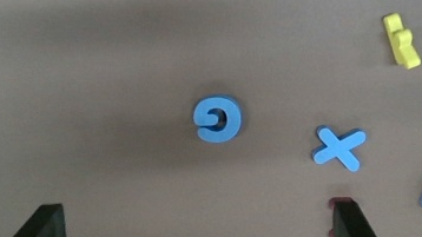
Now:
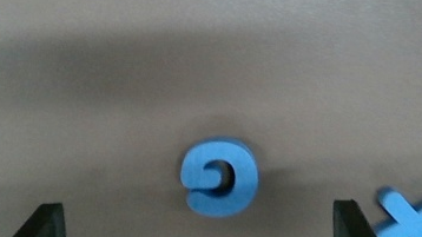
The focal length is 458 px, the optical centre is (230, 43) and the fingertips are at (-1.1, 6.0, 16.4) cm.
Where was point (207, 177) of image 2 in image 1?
[209, 119]
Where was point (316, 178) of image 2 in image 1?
[278, 119]
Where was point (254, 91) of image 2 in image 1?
[238, 65]
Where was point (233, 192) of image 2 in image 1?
[226, 128]
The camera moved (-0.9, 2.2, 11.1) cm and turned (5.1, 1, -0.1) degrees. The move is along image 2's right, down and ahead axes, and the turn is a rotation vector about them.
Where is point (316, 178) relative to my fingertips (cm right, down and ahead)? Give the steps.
Match in image 1: (278, 119)
Lens distortion: small
Corrected for the turn = (278, 119) rotated by (-5.1, -1, 0.1) degrees = (271, 162)
Shift in x = 271 - 316 = -45 px
Pixels from centre = 271 - 230 = 41 px
Depth = (focal length · move right - pixels from centre · move ahead) / shift = (458 · (-0.9) - 41 · 11.1) / (-45) = (-412.2 - 455.1) / (-45) = -867.3 / (-45) = 19.3 cm
Right of the camera = (x - centre x) · depth / focal length = (316 - 230) · 19.3 / 458 = 3.6 cm
Down from the camera = (y - centre y) · depth / focal length = (178 - 43) · 19.3 / 458 = 5.7 cm
From the fingertips = (right, down, depth) - fingertips = (3.6, 5.7, 19.3) - (-1.1, 6.0, 16.4) = (4.7, -0.3, 2.9) cm
Would closing now pinch that exact spot? no
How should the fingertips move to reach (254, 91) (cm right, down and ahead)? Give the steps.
Match in image 1: (238, 65)
Lens distortion: small, but the point shifts too little to triangulate reliably
Depth by eye ≈ 18.9 cm
Right of the camera = (x - centre x) · depth / focal length = (254 - 230) · 18.9 / 458 = 1.0 cm
Down from the camera = (y - centre y) · depth / focal length = (91 - 43) · 18.9 / 458 = 2.0 cm
From the fingertips = (right, down, depth) - fingertips = (1.0, 2.0, 18.9) - (-1.1, 6.0, 16.4) = (2.1, -4.0, 2.5) cm
Would closing now pinch that exact spot? no
